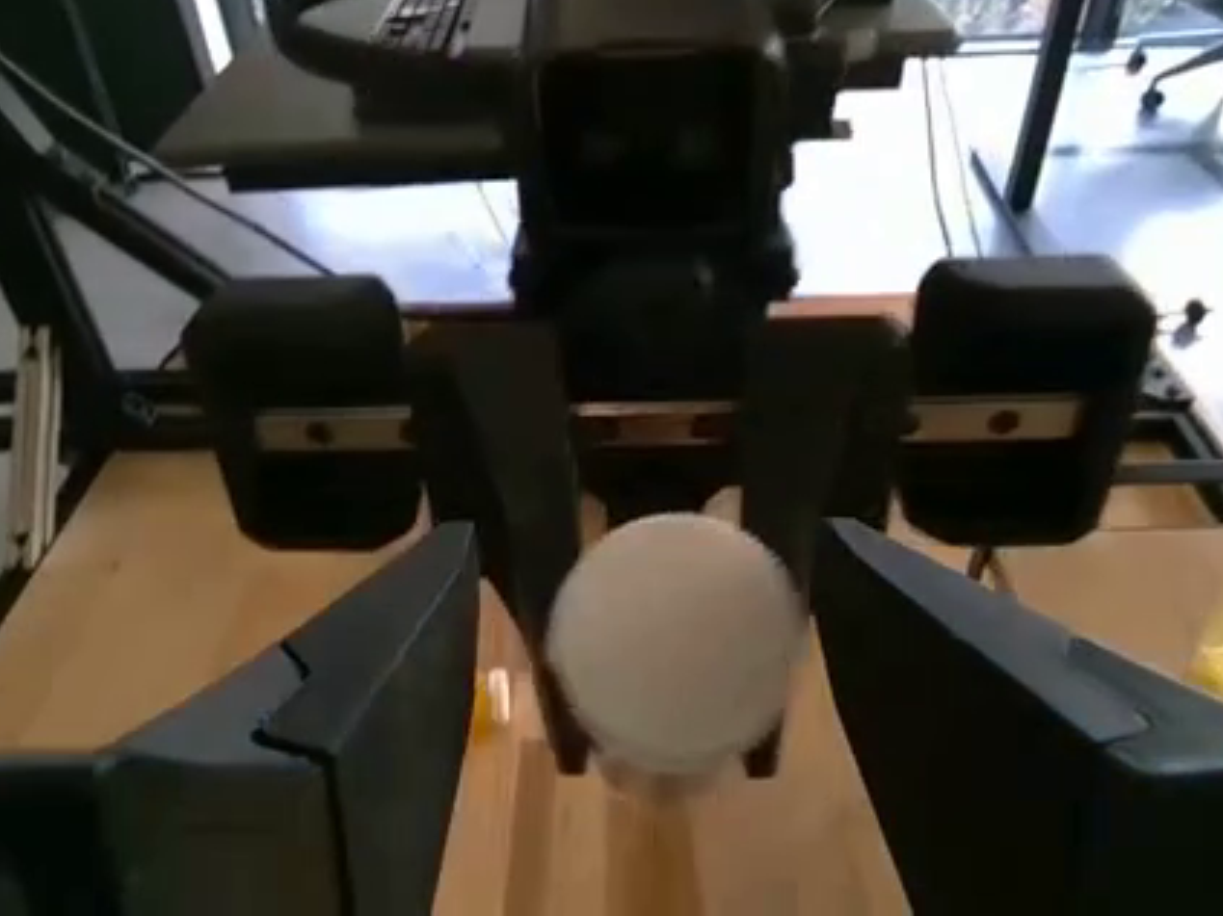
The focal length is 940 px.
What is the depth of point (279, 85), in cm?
102.3
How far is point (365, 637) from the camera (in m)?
0.074
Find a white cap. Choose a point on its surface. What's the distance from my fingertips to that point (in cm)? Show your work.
Where the fingertips would meet: pixel (663, 559), depth ≈ 10.9 cm
White cap: pixel (675, 640), depth ≈ 9.6 cm
Forward = object depth - fingertip depth = 9.6 - 10.9 = -1.3 cm
Right of the fingertips ≈ 0.0 cm
Down from the fingertips ≈ 0.6 cm
Total distance = sqrt(forward^2 + right^2 + down^2) = sqrt((-1.3)^2 + 0.0^2 + 0.6^2) = 1.4 cm
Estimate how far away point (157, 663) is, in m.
0.515
